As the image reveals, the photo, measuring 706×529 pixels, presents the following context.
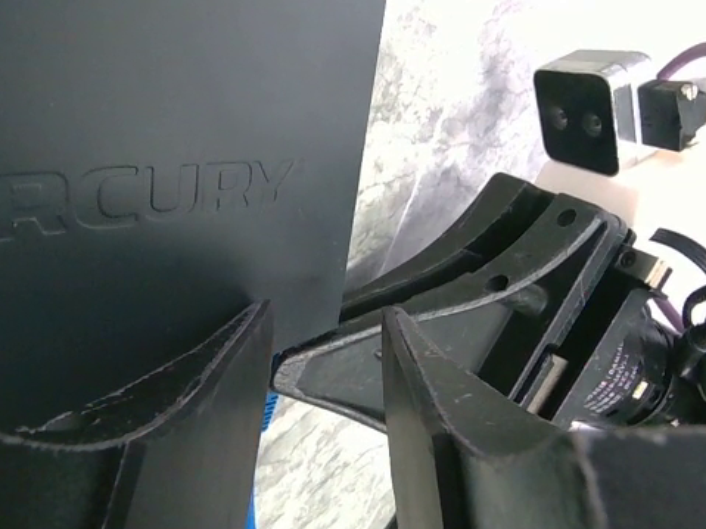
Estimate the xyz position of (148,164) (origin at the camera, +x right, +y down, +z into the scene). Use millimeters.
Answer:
(-40, -20, 113)

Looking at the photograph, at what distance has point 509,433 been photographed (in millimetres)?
71

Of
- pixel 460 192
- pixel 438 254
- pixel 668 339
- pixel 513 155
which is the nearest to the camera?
pixel 438 254

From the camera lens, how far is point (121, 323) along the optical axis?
0.390ft

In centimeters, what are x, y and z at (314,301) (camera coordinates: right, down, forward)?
(-1.1, 1.1, 16.9)

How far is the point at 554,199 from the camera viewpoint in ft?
0.664

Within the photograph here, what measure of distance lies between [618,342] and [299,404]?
0.118 metres

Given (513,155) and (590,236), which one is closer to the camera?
(590,236)

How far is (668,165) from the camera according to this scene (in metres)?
0.207

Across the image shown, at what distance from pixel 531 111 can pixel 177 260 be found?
0.851 ft

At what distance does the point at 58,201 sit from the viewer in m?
0.100

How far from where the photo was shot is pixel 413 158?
0.239m

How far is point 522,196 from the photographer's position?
21.5 cm

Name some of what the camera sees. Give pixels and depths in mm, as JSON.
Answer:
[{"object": "switch", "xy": [98, 97], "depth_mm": 100}]

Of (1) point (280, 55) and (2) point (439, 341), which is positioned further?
(2) point (439, 341)

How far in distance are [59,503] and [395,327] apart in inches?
3.25

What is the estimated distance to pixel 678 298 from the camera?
0.783 feet

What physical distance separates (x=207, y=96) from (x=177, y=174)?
0.68 inches
